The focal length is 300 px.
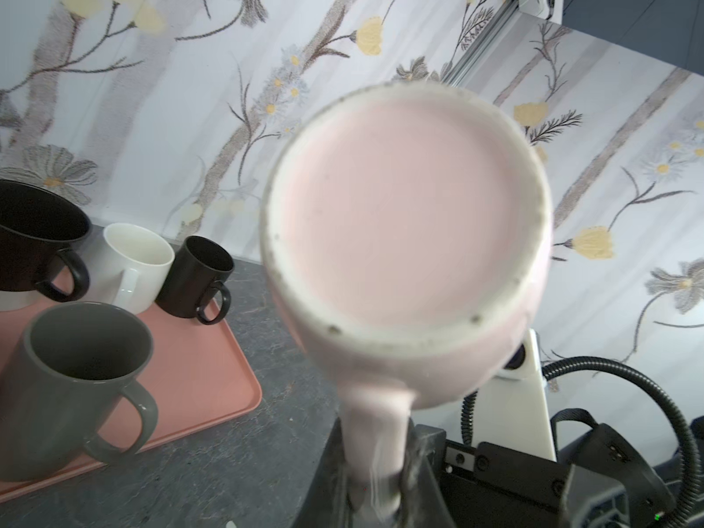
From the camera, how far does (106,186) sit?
1.781 ft

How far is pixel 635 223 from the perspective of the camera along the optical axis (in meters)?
0.56

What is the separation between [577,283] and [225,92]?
0.80m

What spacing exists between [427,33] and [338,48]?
261mm

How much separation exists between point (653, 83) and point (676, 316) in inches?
18.40

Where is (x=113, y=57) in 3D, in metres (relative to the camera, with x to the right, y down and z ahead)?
(-0.342, -0.278, 0.452)

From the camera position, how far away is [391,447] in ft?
0.20

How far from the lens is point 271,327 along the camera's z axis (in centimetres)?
63.2

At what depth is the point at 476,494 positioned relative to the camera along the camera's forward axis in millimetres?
167

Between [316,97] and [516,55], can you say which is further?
[516,55]

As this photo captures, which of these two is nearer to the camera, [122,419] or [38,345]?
[38,345]

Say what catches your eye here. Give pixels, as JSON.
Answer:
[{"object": "grey mug", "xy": [75, 379]}]

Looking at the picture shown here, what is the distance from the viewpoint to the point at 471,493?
169 millimetres

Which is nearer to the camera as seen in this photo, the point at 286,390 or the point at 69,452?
the point at 69,452

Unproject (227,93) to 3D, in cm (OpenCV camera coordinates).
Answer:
(-22.7, -29.6, 56.2)

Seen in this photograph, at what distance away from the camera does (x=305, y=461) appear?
1.452ft

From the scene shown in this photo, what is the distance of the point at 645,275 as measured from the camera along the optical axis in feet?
1.78

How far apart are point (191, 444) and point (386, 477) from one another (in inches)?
15.16
